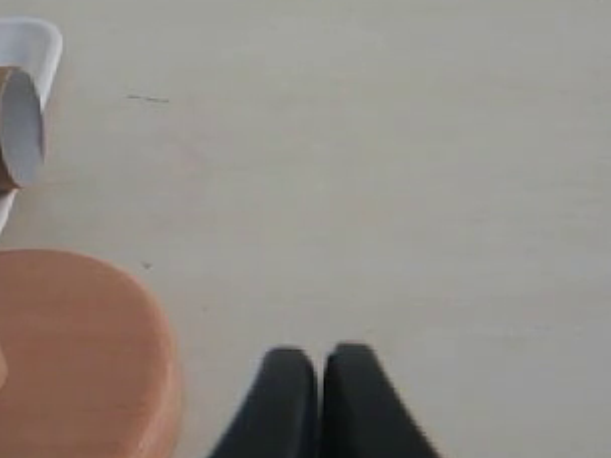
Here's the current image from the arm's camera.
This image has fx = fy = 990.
pixel (382,193) z distance from camera ... 40.5 centimetres.
pixel (505,394) observed depth ... 32.3 centimetres.
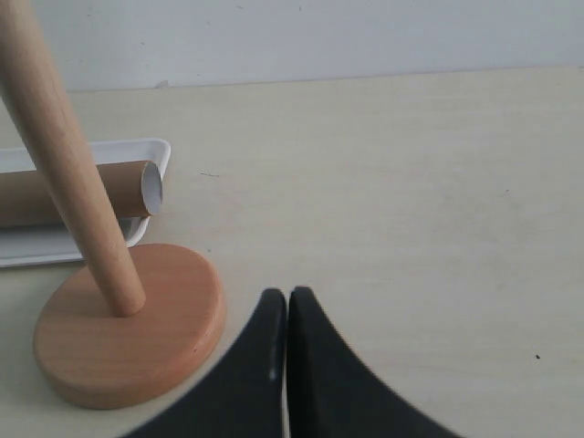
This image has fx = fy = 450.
pixel (88,91) z distance from camera ... 68.1 centimetres.
pixel (375,110) observed depth ... 56.3 centimetres.
